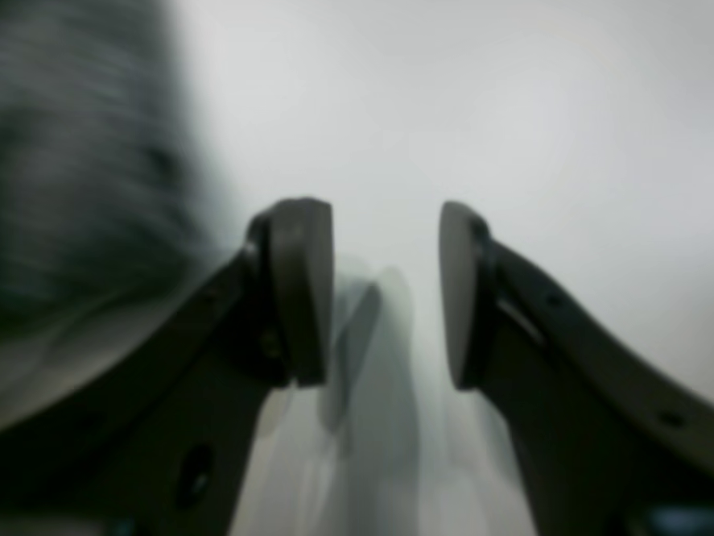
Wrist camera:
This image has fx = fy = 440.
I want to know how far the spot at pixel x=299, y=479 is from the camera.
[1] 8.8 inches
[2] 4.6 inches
[2]
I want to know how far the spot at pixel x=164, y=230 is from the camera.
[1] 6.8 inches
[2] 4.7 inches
[2]
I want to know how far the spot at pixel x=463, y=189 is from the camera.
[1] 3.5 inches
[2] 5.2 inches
[2]
